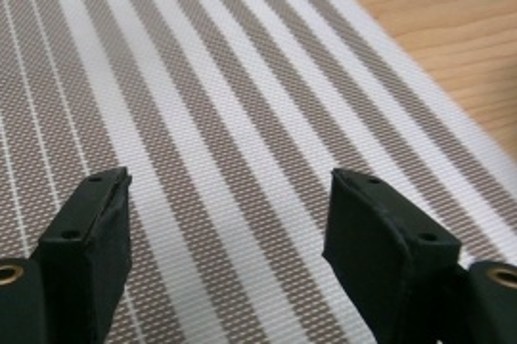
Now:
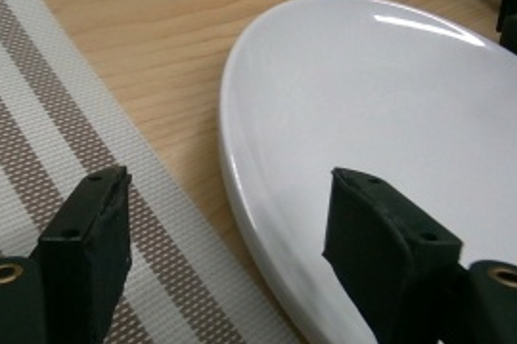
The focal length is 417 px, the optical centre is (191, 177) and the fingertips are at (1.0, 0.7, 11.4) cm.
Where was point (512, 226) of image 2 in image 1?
out of view
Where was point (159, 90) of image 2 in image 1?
[476, 83]
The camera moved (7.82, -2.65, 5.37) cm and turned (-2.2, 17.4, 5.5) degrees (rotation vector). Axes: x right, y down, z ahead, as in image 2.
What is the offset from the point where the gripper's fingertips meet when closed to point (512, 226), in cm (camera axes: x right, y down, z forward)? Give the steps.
Match in image 1: out of view, so can't triangulate
Depth ≈ 17.3 cm
Right of the camera ≈ 13.5 cm
Down from the camera ≈ 2.1 cm
Offset = (right, down, depth) − fingertips = (13.5, 2.1, 17.3) − (1.0, 0.7, 11.4) = (12.5, 1.4, 5.9) cm
Between the fingers? no
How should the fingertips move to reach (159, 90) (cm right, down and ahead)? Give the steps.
Match in image 1: (476, 83)
Lens distortion: small
Without the rotation = (476, 83) rotated by (2.2, -17.4, -5.5) degrees = (311, 62)
Disparity in x = 311 − 159 = 152 px
Pixels from centre = 311 − 191 = 120 px
Depth = (focal length × move right − pixels from centre × move ahead) / disparity = (417 × 7.82 − 120 × 5.37) / 152 = (3260.94 − 644.4) / 152 = 2616.54 / 152 = 17.2 cm
Right of the camera = (x − centre x) × depth / focal length = (159 − 191) × 17.2 / 417 = -1.3 cm
Down from the camera = (y − centre y) × depth / focal length = (90 − 177) × 17.2 / 417 = -3.6 cm
Offset = (right, down, depth) − fingertips = (-1.3, -3.6, 17.2) − (1.0, 0.7, 11.4) = (-2.3, -4.3, 5.8) cm
Between the fingers? no
